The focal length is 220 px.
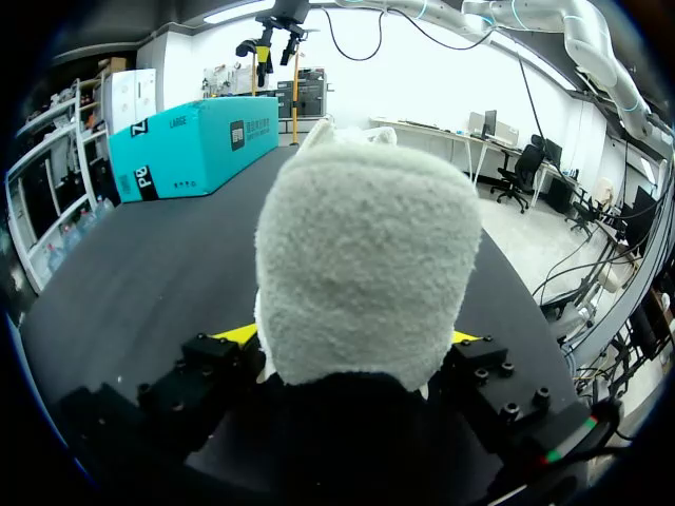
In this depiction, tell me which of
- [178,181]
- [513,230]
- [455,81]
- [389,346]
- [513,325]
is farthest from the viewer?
[455,81]

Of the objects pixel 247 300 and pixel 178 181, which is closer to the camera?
pixel 247 300

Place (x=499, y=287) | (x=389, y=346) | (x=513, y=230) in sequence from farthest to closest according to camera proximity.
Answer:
1. (x=513, y=230)
2. (x=499, y=287)
3. (x=389, y=346)

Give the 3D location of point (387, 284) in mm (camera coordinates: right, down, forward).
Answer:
(10, 8, 49)

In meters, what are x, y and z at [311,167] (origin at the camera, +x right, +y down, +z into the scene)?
(-0.006, -0.017, 0.044)

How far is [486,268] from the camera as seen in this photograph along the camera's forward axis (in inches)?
7.69

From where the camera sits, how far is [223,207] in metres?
0.27

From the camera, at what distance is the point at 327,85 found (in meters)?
2.33

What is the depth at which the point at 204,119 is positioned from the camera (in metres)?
0.24

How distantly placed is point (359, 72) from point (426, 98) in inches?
38.46

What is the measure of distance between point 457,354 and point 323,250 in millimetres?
63

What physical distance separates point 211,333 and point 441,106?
11.146ft

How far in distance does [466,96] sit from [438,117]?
619 mm

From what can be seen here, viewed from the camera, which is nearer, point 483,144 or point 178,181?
point 178,181

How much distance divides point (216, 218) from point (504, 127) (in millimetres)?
3841

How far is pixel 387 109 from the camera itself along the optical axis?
8.255ft

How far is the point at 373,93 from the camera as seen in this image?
7.849 feet

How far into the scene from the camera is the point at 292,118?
227.6 cm

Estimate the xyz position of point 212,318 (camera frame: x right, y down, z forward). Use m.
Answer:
(-0.093, 0.051, 0.134)

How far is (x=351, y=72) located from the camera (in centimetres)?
221.6

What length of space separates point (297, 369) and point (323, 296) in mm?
26

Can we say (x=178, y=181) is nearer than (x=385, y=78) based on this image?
Yes

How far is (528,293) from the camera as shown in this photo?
165 mm
